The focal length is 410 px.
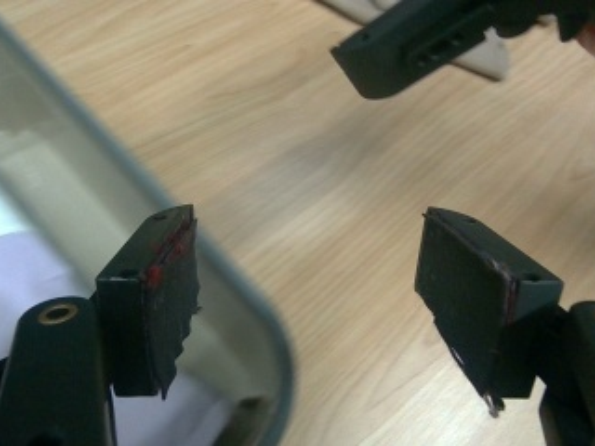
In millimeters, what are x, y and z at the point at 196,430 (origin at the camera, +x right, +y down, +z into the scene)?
(-37, 76, 146)

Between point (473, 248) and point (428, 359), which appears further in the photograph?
point (428, 359)

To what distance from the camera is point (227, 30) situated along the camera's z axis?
1.128ft

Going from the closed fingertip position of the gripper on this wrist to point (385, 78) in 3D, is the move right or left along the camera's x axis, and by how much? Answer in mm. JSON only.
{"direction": "right", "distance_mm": 27}

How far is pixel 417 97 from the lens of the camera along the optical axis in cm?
33.6

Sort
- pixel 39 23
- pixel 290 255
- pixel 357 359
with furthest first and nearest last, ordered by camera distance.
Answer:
pixel 39 23 > pixel 290 255 > pixel 357 359

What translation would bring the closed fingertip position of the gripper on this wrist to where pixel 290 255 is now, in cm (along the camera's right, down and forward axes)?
(-0.7, 1.3, 13.8)

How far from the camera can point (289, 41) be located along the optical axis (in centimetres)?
34.7

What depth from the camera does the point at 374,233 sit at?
26.8 cm

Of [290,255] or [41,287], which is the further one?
[290,255]

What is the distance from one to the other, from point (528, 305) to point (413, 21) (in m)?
0.09

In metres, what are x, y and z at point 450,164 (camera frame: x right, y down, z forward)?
(0.113, -0.043, 0.306)

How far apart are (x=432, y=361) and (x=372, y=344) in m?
0.04

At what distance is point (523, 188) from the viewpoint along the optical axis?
0.30 metres

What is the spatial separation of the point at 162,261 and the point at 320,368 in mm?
168

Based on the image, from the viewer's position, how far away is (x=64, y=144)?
10.43 inches

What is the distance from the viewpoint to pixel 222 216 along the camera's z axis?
25.7 cm

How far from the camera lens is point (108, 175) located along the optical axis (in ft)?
0.63

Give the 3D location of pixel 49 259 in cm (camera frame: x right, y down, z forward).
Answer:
(-10.8, 1.6, 16.8)

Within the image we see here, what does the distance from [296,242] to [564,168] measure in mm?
221

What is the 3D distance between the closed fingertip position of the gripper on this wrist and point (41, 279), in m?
0.12

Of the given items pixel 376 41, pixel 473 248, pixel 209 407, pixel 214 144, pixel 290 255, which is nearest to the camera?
pixel 473 248

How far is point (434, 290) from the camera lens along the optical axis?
95 mm

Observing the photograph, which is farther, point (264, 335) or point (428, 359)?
point (428, 359)

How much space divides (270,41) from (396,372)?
0.28 metres

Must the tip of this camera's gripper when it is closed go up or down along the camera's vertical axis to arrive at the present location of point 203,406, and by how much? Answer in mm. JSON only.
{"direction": "down", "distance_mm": 62}

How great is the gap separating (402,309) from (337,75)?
0.650 ft
